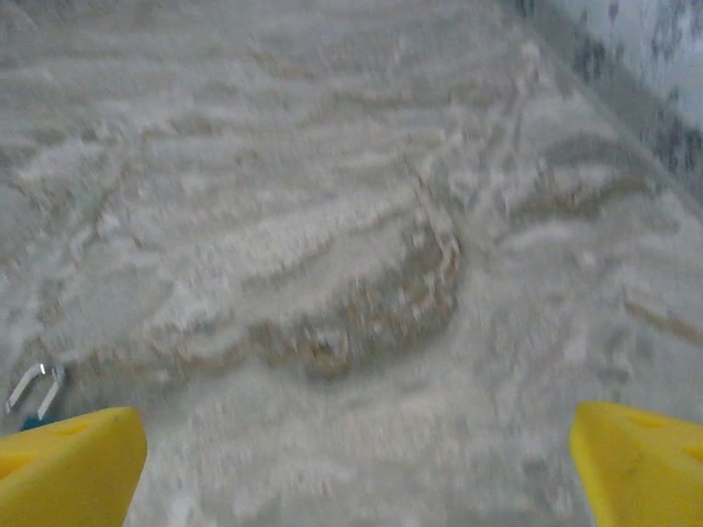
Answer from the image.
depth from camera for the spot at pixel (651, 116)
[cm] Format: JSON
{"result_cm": 31.6}
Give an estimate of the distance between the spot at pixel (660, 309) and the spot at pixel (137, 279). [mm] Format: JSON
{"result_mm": 258}
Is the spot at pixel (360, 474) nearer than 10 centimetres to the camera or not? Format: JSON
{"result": false}
